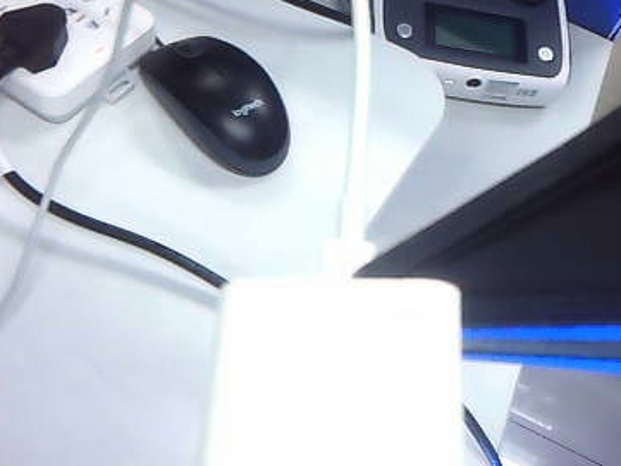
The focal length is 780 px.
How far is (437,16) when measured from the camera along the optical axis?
2.000 feet

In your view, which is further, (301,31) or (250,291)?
(301,31)

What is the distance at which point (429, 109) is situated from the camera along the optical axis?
0.539 meters

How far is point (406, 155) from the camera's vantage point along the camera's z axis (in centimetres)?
51.4

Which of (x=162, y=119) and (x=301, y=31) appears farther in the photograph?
(x=301, y=31)

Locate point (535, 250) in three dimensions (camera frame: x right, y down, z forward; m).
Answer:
(0.036, 0.003, 0.121)

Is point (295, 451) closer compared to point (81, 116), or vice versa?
point (295, 451)

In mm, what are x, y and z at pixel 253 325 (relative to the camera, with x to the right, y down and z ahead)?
(-6, 11, 92)

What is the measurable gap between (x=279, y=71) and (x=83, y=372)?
0.238 metres

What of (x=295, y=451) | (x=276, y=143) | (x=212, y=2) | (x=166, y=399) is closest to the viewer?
(x=295, y=451)

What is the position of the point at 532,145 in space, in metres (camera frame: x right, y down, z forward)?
(0.179, -0.071, 0.615)

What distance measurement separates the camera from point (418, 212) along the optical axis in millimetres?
561

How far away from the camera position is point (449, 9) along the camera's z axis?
0.615 metres

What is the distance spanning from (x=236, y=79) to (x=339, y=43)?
0.117 meters

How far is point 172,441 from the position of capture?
0.395m

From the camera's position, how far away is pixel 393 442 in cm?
8.6

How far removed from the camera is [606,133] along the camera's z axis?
0.383ft

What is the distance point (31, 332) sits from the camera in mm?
412

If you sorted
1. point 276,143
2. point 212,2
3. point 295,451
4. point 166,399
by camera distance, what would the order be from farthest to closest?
point 212,2, point 276,143, point 166,399, point 295,451

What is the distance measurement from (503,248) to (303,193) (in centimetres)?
36.5

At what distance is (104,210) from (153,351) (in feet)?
0.296

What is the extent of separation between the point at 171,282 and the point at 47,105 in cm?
12.7

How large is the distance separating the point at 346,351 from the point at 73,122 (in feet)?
1.398
